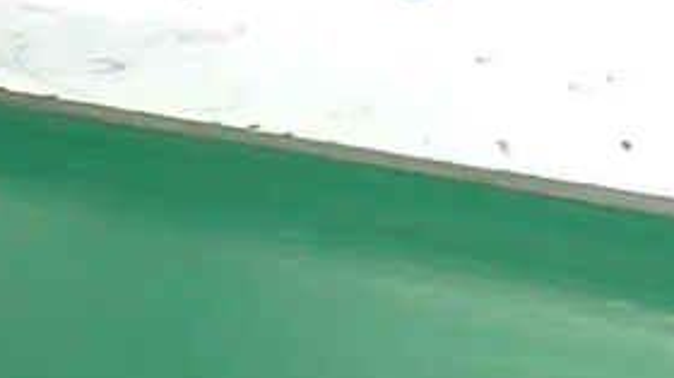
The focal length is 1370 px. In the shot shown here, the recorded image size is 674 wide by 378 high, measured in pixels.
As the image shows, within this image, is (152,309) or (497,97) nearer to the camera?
(152,309)

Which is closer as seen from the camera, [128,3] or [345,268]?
[345,268]

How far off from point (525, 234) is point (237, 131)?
11.2 cm

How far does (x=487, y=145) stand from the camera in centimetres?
48.1

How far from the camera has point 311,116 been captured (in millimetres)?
495

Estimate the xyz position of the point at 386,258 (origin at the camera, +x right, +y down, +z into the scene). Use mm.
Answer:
(16, 22, 440)

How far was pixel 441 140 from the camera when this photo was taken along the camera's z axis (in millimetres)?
484

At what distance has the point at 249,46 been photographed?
520 millimetres

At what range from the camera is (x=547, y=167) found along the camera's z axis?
474 mm

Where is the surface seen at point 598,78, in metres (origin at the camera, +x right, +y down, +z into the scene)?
(0.098, -0.041, 0.506)

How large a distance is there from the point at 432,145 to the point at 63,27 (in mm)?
153

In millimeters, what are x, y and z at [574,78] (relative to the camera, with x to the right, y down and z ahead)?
(89, -41, 507)

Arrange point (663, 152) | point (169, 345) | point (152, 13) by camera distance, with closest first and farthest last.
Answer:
point (169, 345) < point (663, 152) < point (152, 13)

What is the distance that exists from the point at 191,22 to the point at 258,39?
1.12 inches

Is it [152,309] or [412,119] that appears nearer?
[152,309]

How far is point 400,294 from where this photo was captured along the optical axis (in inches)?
16.92

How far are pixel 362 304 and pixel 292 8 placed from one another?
155 mm

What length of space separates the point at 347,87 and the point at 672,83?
121 mm

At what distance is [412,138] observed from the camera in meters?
0.486

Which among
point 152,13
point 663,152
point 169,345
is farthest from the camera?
point 152,13

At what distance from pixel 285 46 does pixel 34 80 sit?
0.091 meters

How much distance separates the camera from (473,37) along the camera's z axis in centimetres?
52.2

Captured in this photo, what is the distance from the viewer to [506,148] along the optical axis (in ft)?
1.573
